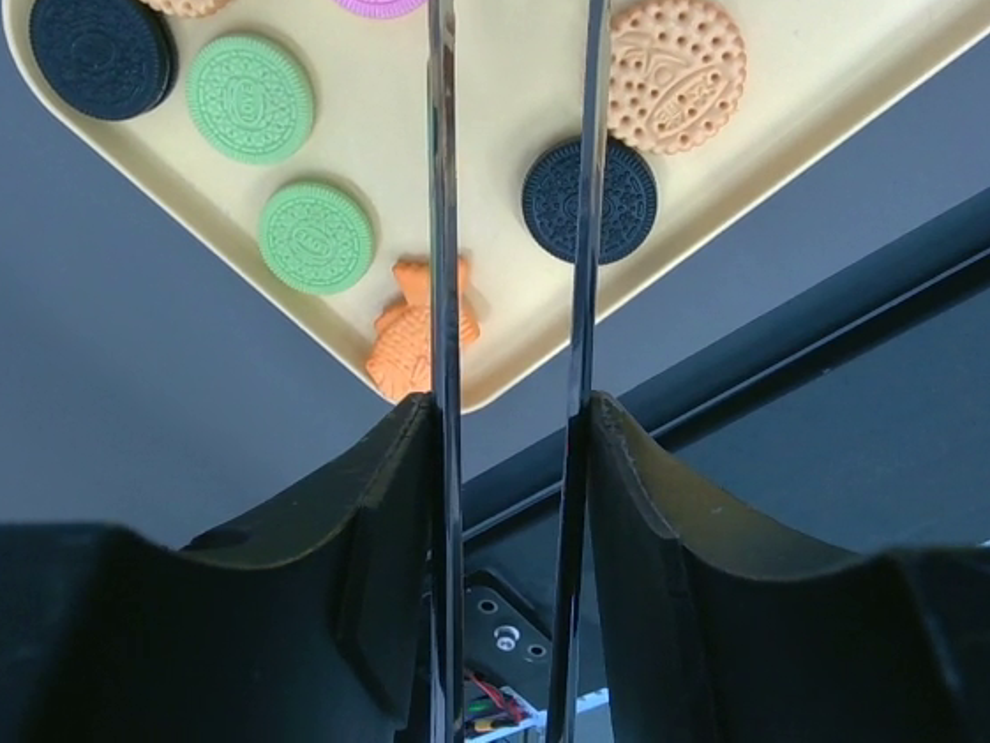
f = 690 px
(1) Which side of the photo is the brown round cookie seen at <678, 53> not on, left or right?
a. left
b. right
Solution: a
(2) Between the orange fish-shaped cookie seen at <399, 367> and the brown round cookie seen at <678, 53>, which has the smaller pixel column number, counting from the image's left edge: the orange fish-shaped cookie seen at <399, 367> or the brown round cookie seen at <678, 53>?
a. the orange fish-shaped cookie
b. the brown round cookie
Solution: a
